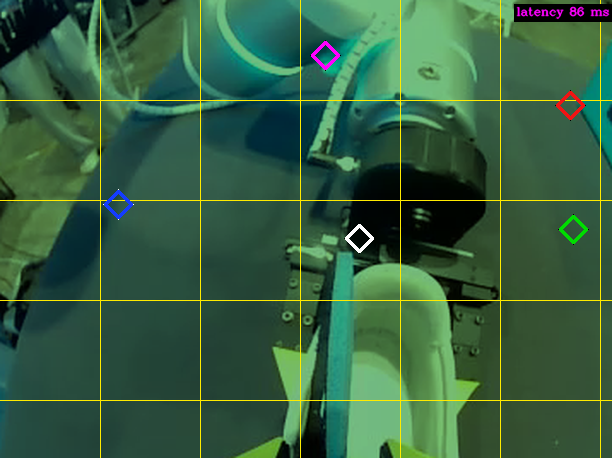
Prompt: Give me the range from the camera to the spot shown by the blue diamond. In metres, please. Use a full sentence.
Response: The z-distance from the camera to the spot shown by the blue diamond is 0.331 m.

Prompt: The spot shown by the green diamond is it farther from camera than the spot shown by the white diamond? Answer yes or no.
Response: yes

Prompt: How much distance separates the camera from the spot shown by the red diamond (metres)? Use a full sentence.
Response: The estimated depth of the spot shown by the red diamond from the camera is 0.438 m.

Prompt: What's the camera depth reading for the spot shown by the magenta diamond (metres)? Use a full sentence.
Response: Along the camera's viewing axis, the spot shown by the magenta diamond is 0.275 m out.

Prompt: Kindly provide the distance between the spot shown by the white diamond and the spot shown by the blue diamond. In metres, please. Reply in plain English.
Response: Straight-line distance, the spot shown by the white diamond to the spot shown by the blue diamond: 0.252 m.

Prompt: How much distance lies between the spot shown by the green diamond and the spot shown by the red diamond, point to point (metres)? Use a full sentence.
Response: Measured point to point, the spot shown by the green diamond and the spot shown by the red diamond are 0.291 m apart.

